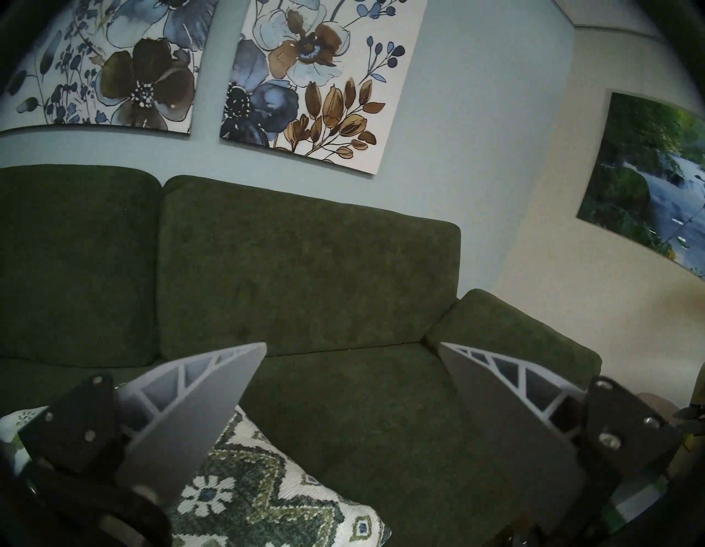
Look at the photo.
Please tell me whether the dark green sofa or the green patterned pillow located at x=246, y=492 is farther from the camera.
dark green sofa
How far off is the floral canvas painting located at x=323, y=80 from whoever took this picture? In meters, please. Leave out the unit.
0.853
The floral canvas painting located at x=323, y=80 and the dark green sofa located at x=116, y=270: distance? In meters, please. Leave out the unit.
0.851
